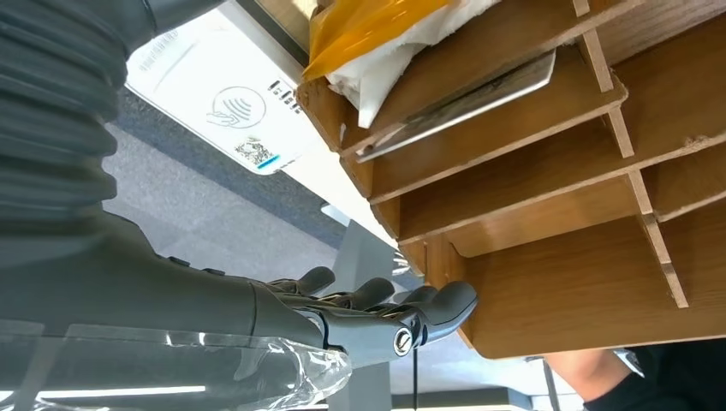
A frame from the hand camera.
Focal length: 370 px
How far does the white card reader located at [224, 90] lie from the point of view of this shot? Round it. 8 in.
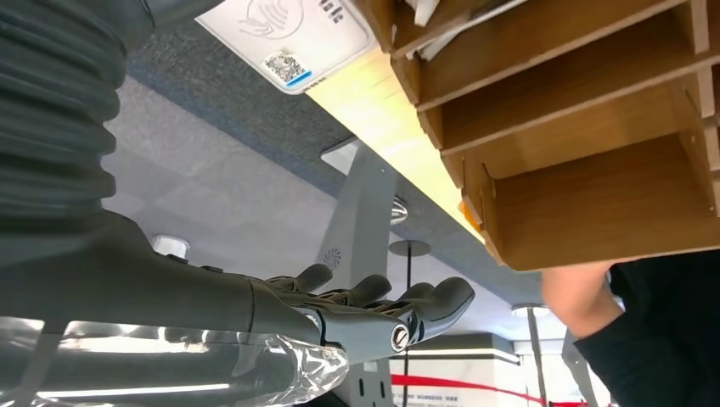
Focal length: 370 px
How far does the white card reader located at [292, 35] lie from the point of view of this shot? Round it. 8 in.
